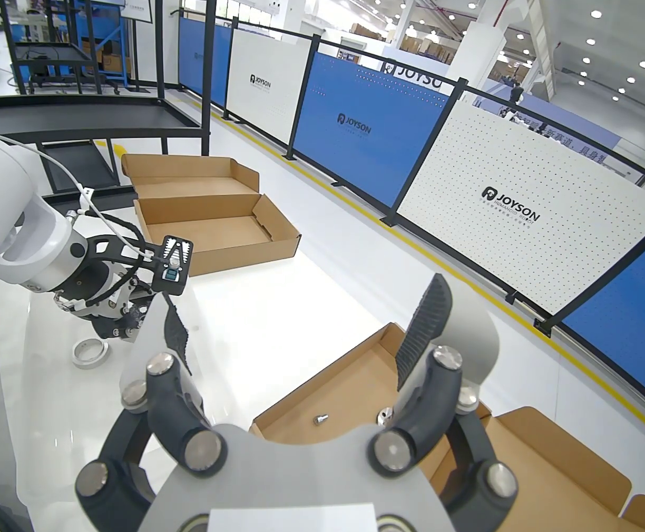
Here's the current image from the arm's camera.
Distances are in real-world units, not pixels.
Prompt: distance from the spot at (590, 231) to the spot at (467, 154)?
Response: 2.5 feet

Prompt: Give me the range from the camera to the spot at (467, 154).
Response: 5.1 feet

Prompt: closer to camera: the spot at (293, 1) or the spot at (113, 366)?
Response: the spot at (113, 366)

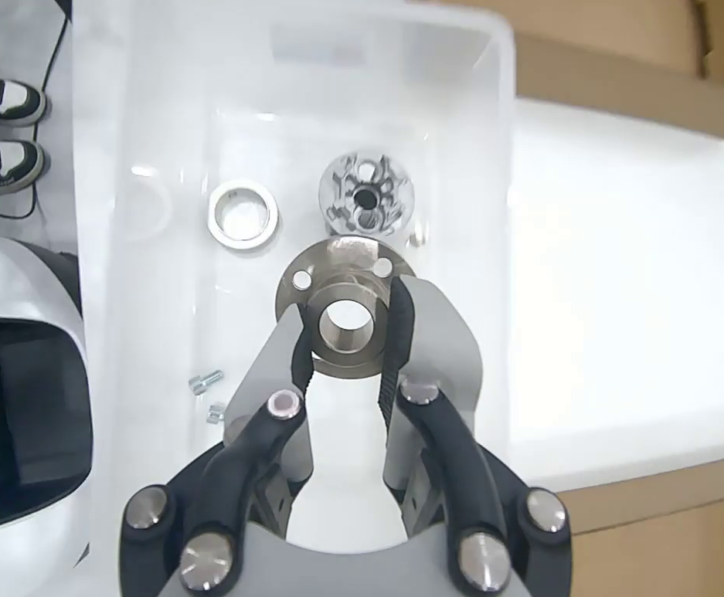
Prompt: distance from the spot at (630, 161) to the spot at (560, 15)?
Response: 0.5 feet

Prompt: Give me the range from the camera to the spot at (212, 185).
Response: 0.9 feet

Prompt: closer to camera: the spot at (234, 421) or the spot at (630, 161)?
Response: the spot at (234, 421)

